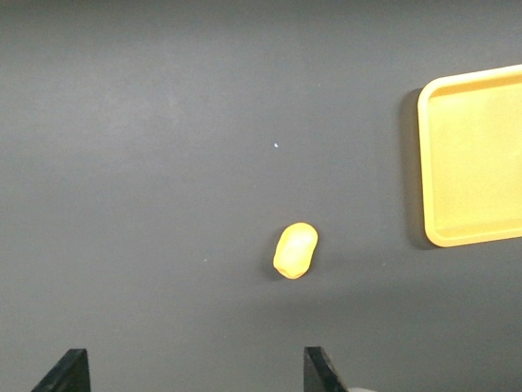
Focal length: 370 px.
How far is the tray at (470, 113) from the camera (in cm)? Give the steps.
Actual span: about 26.5 cm
Edge pixels: (470, 73), (470, 243)
Span in pixels = 243 - 73 = 170 px
Depth = focal length * actual span / span in pixels = 370 * 26.5 / 170 = 57.7 cm
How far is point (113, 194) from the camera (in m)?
0.635
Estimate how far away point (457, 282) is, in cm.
64.0
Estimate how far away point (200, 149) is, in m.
0.618
